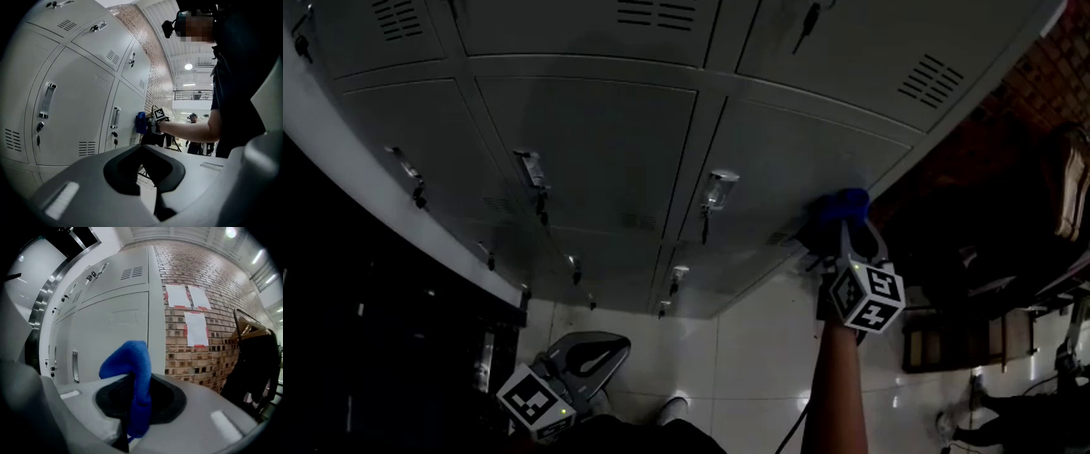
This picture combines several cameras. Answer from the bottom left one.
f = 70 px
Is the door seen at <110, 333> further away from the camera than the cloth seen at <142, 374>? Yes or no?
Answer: yes
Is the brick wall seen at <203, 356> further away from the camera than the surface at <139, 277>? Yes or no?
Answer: yes
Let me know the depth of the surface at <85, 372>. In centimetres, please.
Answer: 14.5 cm
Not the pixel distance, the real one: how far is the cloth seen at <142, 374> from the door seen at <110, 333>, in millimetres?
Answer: 107 mm
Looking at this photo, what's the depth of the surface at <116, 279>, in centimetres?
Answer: 16.7 cm
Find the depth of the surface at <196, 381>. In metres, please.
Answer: 0.427 m
